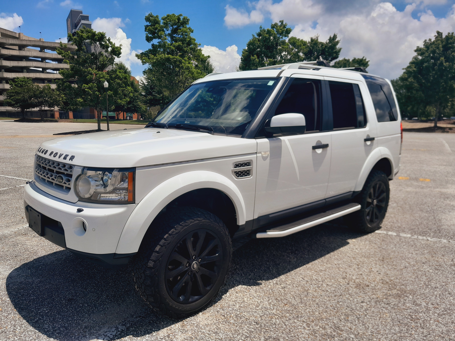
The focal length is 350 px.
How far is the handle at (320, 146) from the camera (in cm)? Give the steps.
Edges: (311, 147), (328, 145)
Real size ≈ 16.7 cm
Size in the image = √((328 − 311)² + (147 − 145)²) = 17 px
Depth = focal length × real size ÷ size in the image = 350 × 16.7 ÷ 17 = 343.8 cm
